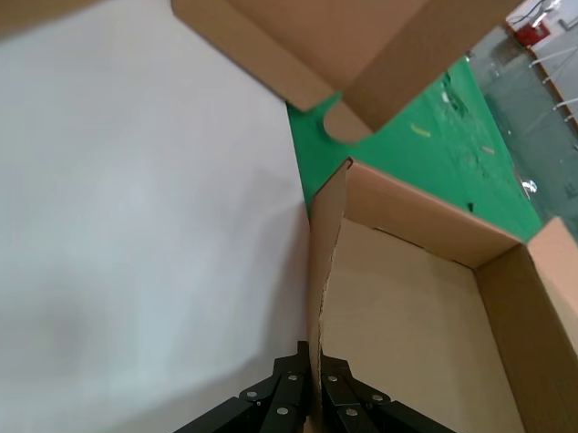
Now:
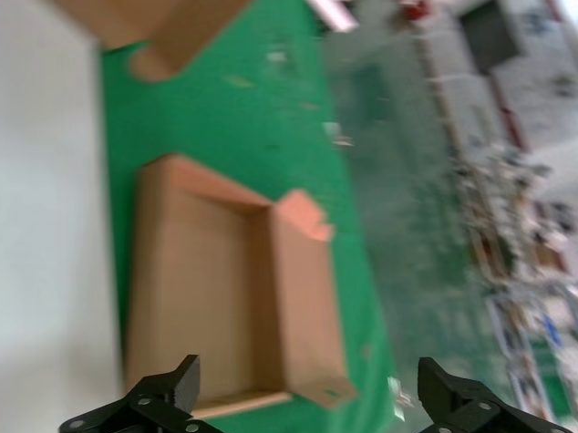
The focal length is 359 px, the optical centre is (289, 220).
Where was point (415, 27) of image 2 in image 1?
[532, 52]
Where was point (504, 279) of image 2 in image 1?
out of view
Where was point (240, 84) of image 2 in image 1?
[422, 134]
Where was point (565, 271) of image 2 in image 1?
out of view
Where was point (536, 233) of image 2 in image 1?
out of view
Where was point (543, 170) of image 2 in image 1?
out of view
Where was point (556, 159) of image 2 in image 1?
out of view
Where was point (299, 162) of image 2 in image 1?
[500, 221]
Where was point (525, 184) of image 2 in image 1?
out of view
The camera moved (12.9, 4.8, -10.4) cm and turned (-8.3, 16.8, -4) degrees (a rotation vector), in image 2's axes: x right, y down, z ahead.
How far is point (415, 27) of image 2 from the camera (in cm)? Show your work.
Match in image 1: (532, 52)
Lens distortion: small
With the camera's turn undone = (532, 52) rotated by (8.3, -16.8, 4) degrees = (423, 27)
Parallax in x = 423 − 415 = 8 px, too small to triangulate
Depth by eye ≈ 719.7 cm
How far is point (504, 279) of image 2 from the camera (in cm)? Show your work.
Match in image 1: out of view, so can't triangulate
Depth by eye ≈ 533.6 cm
